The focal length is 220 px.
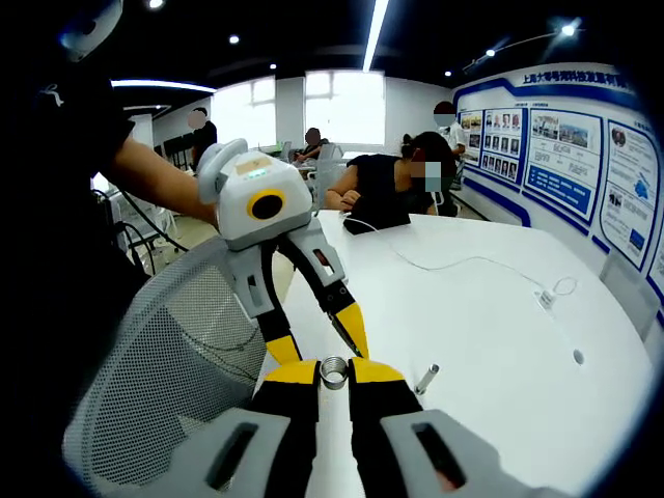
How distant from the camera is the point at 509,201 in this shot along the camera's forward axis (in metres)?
2.23

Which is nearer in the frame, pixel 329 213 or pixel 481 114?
pixel 329 213

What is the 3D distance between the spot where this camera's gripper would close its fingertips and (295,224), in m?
0.11

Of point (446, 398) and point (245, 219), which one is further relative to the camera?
point (446, 398)

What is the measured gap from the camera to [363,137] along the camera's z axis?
3.98 metres

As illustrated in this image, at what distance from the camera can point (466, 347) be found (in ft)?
0.93

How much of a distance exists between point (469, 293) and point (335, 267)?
0.36m

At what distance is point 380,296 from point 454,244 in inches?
13.68

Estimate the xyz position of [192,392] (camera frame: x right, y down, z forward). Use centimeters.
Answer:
(-18.1, 17.1, 19.2)

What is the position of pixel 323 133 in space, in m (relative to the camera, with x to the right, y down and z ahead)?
(-0.262, -2.562, 4.007)

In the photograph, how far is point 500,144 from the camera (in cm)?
217.2

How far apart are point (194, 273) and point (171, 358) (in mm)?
118

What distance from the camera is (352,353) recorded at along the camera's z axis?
0.29 metres

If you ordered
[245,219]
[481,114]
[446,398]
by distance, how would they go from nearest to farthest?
[245,219]
[446,398]
[481,114]

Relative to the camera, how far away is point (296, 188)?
147 mm

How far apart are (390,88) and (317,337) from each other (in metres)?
4.82

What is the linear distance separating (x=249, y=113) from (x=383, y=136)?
2954 millimetres

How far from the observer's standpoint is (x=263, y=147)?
4182 mm

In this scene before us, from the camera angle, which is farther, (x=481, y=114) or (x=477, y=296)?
(x=481, y=114)

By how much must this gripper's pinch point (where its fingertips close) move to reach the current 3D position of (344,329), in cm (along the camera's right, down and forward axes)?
(0.3, -0.6, 3.8)

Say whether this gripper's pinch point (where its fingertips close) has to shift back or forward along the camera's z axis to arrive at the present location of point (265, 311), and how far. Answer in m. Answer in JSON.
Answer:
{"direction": "forward", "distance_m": 0.033}

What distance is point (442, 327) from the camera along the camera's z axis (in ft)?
1.07

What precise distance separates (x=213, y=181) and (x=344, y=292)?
13.3cm

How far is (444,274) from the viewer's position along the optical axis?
45.5 centimetres

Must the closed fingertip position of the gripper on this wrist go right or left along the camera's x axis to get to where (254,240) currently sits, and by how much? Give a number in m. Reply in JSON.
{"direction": "left", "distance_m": 0.070}

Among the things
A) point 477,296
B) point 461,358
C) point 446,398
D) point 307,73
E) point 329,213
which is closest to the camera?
point 446,398

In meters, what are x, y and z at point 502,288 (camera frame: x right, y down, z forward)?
(0.389, 0.074, 0.398)
